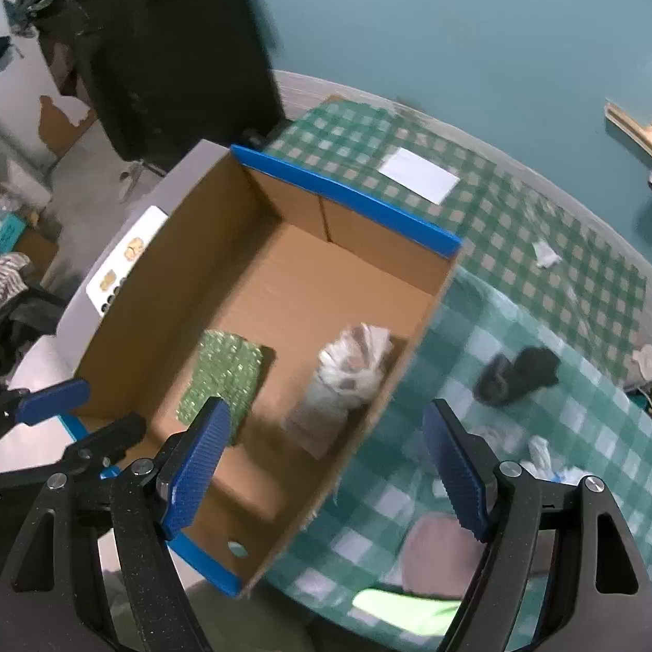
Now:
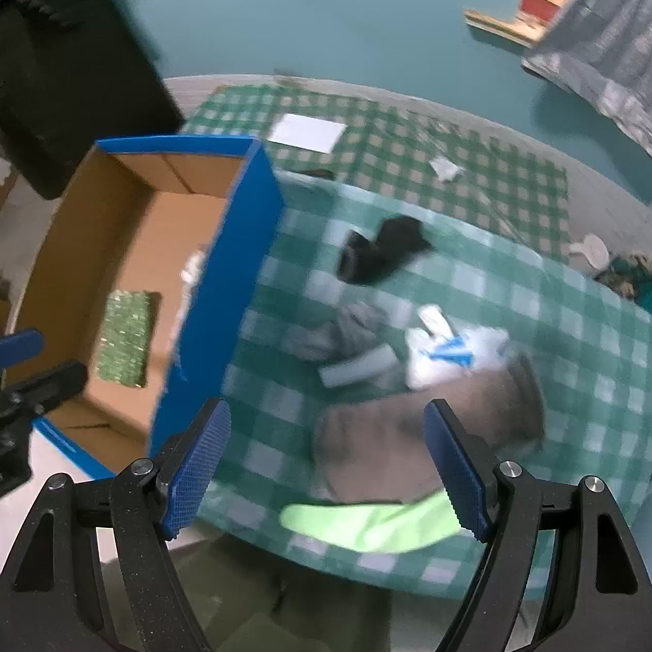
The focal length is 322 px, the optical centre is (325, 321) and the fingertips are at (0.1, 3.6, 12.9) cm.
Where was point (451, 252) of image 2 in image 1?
[566, 386]
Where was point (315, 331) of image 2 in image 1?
[435, 440]
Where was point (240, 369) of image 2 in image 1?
[354, 459]
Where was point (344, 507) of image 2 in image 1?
[413, 598]
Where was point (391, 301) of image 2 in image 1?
[510, 426]
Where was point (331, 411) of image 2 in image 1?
[432, 518]
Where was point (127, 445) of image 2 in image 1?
[220, 517]
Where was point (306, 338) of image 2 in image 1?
[426, 445]
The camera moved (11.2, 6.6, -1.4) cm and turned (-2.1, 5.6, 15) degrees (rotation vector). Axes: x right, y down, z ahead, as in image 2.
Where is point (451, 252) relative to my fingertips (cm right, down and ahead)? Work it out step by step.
In image 1: (566, 386)
Lens distortion: too large to triangulate
Estimated depth ≈ 30.9 cm
Right of the camera ≈ 13.0 cm
Down from the camera ≈ -7.1 cm
Offset = (right, down, depth) - fingertips = (13.0, -7.1, 30.9) - (0.1, 3.6, 12.9) = (12.9, -10.7, 18.0) cm
Would closing now pinch that exact spot? no
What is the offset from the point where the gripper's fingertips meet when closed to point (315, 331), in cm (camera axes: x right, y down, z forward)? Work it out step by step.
In image 1: (435, 440)
Lens distortion: too large to triangulate
Estimated depth ≈ 28.6 cm
Right of the camera = (x - centre x) × depth / focal length = (315 - 325) × 28.6 / 322 = -0.9 cm
Down from the camera = (y - centre y) × depth / focal length = (331 - 321) × 28.6 / 322 = 0.9 cm
Offset = (right, down, depth) - fingertips = (-0.9, 0.9, 28.6) - (0.1, 3.6, 12.9) = (-1.0, -2.7, 15.7) cm
Would closing now pinch that exact spot? no
